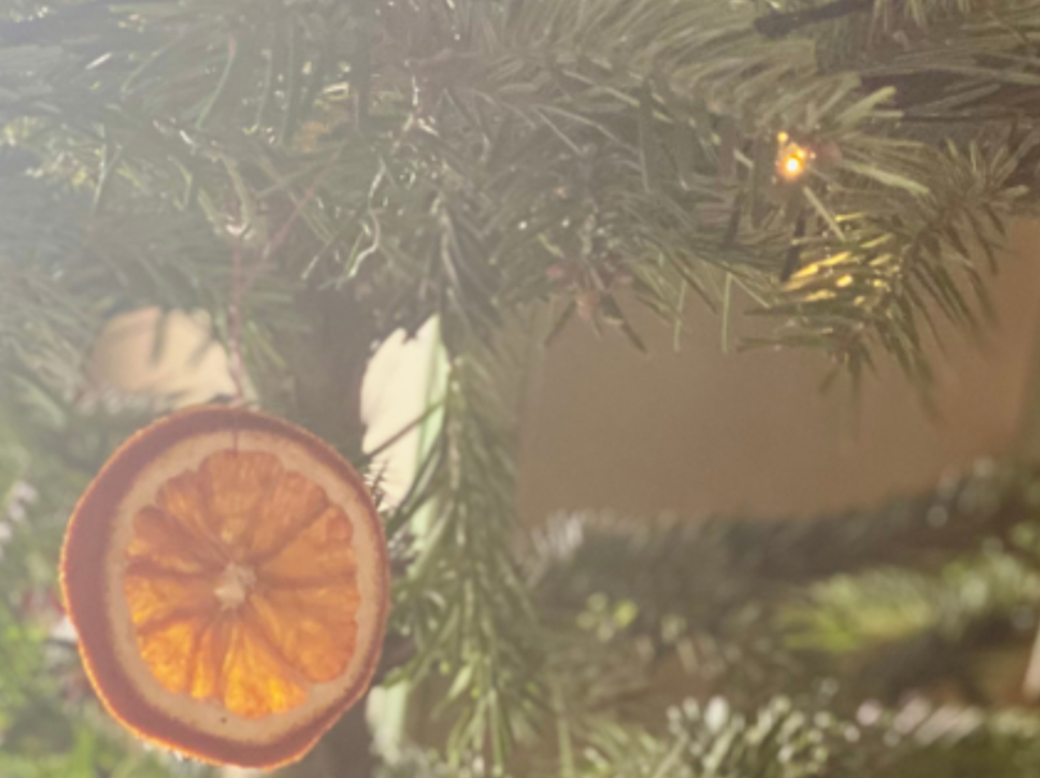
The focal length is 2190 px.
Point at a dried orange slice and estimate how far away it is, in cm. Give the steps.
Position in the image: (228, 586)
Edges: (198, 411), (258, 764)
Span in the image = sqrt((258 - 198)**2 + (764 - 411)**2) = 358 px
True span ~ 7.0 cm
Depth = focal length * true span / span in the image = 2190 * 7.0 / 358 = 42.8 cm
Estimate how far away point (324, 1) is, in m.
0.394
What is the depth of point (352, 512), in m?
0.426
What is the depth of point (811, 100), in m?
0.386
